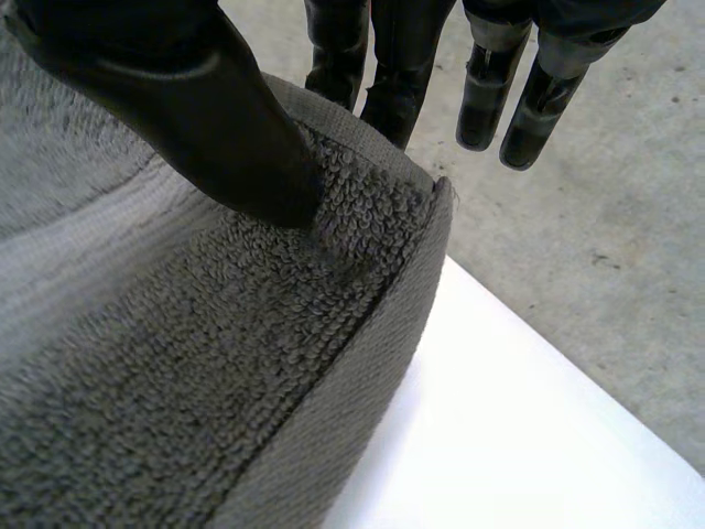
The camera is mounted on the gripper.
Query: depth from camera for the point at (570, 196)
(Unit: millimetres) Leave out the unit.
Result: 465
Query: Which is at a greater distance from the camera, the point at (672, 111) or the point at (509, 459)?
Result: point at (672, 111)
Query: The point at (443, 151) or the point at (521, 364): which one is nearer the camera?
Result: point at (521, 364)
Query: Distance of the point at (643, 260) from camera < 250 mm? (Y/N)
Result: N.
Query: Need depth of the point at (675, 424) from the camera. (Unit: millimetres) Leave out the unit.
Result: 449
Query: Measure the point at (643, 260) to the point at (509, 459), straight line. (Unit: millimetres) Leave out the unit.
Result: 250
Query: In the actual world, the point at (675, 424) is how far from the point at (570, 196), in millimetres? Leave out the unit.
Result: 262
